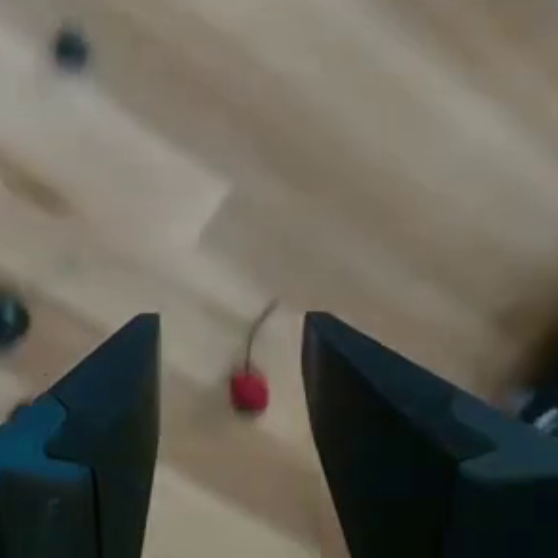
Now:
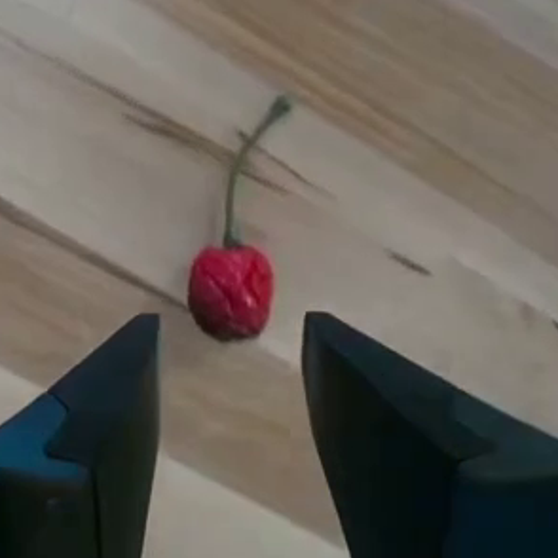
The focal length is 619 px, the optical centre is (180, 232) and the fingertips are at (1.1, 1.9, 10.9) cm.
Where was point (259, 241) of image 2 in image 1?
[261, 368]
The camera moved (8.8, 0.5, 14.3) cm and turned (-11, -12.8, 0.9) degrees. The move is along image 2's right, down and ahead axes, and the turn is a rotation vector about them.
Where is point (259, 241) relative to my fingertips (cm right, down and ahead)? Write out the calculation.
Match in image 1: (261, 368)
Lens distortion: small
Corrected for the turn = (261, 368) rotated by (11, 12.8, -0.9) degrees = (406, 248)
Disparity in x = 406 - 259 = 147 px
Pixels from centre = 406 - 180 = 226 px
Depth = (focal length * move right - pixels from centre * move ahead) / disparity = (619 * 8.8 - 226 * 14.3) / 147 = (5447.2 - 3231.8) / 147 = 2215.4 / 147 = 15.1 cm
Right of the camera = (x - centre x) * depth / focal length = (259 - 180) * 15.1 / 619 = 1.9 cm
Down from the camera = (y - centre y) * depth / focal length = (241 - 232) * 15.1 / 619 = 0.2 cm
From the fingertips = (right, down, depth) - fingertips = (1.9, 0.2, 15.1) - (1.1, 1.9, 10.9) = (0.8, -1.7, 4.2) cm
Between the fingers? no
